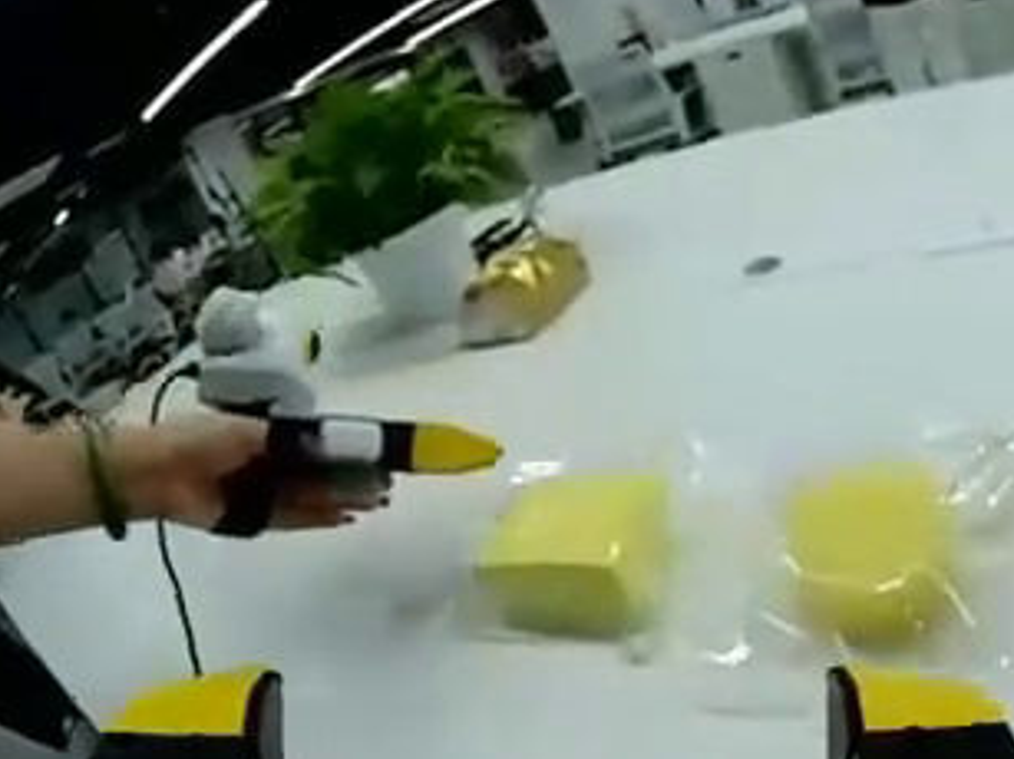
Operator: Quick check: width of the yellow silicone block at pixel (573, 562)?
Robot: Roughly 95 millimeters
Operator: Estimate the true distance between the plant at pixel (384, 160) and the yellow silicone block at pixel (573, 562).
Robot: Roughly 615 millimeters
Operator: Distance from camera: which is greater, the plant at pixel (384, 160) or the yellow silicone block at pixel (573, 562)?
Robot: The plant
